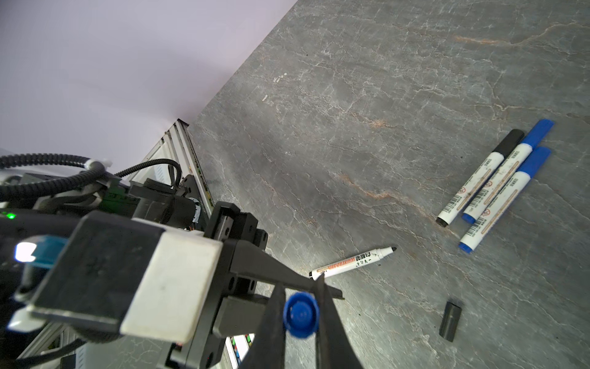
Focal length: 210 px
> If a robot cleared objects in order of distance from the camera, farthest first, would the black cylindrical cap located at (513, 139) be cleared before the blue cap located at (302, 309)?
yes
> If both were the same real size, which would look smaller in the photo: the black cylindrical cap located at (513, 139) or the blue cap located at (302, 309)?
the black cylindrical cap
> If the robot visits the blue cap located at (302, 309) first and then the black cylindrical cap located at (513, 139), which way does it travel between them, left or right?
right
